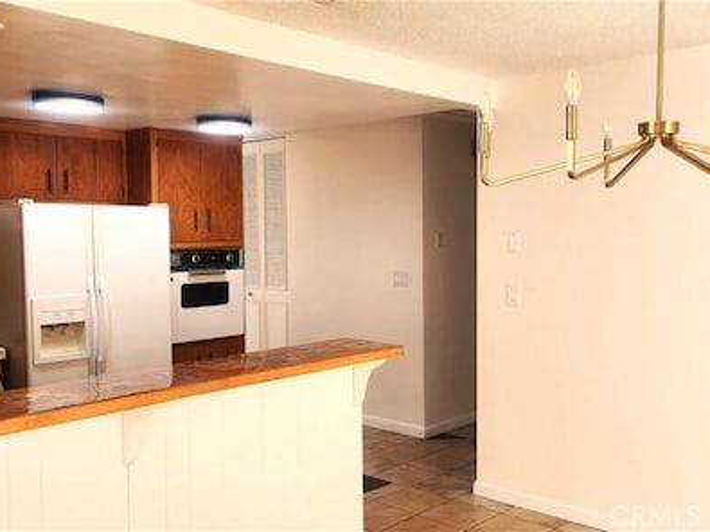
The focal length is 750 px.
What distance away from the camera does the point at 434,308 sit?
16.8ft

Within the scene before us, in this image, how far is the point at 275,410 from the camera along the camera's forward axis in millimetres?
2570

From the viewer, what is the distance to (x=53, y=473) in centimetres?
203

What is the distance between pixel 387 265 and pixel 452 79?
1943 mm

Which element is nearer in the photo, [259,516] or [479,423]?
[259,516]

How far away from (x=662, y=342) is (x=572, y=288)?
48 cm

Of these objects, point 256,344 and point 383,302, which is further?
point 256,344

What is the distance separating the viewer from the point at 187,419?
233cm

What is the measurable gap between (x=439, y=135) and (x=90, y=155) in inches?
88.3

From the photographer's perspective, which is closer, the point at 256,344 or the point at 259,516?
the point at 259,516

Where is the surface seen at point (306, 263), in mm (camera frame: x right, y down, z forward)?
(-370, -21, 5752)

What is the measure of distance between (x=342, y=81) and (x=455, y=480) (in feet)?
7.75

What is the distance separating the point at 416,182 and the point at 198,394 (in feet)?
10.0

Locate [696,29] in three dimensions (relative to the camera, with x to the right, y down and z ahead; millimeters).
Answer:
(1284, -889, 2770)

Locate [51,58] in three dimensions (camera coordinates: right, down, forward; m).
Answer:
(-1.10, -0.75, 2.76)

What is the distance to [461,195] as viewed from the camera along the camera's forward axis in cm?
530

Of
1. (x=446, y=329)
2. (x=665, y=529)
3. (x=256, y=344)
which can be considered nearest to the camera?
(x=665, y=529)

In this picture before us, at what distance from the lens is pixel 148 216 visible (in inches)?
168

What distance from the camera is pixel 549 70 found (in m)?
3.48

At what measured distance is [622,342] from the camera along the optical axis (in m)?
3.33

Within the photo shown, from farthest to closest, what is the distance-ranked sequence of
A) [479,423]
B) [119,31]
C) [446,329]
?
[446,329]
[479,423]
[119,31]

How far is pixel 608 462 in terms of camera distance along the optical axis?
134 inches

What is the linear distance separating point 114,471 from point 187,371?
0.39m
